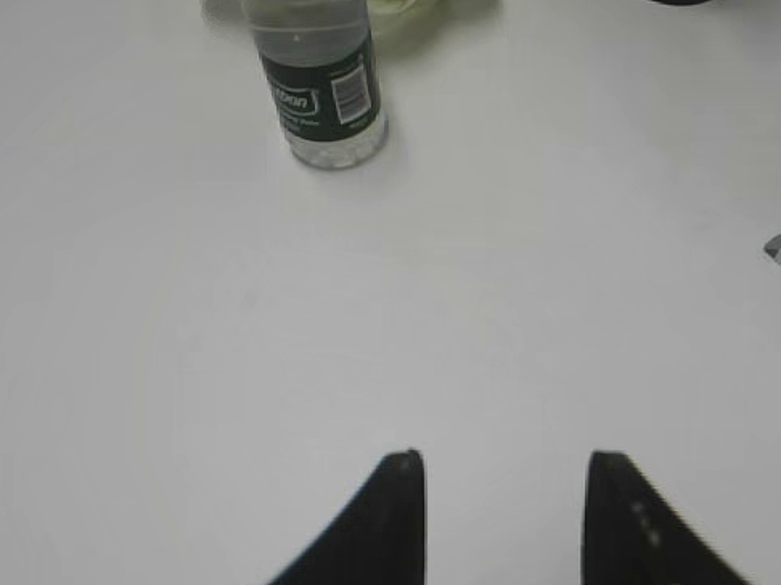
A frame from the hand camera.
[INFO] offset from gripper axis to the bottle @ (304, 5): 9 centimetres left / 7 centimetres up
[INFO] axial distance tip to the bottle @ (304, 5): 30 centimetres
